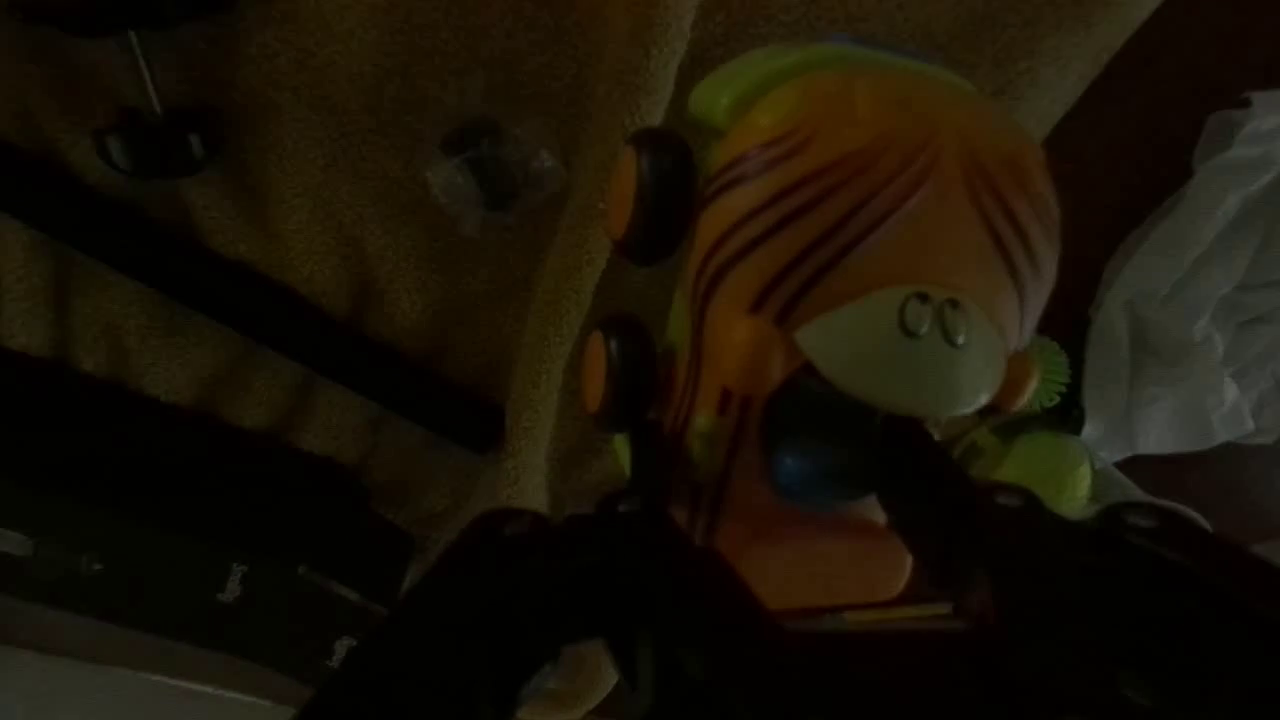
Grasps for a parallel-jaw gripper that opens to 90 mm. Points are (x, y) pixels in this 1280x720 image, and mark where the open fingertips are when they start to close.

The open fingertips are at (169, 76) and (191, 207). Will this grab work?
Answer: Yes

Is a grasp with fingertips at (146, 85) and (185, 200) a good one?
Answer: Yes

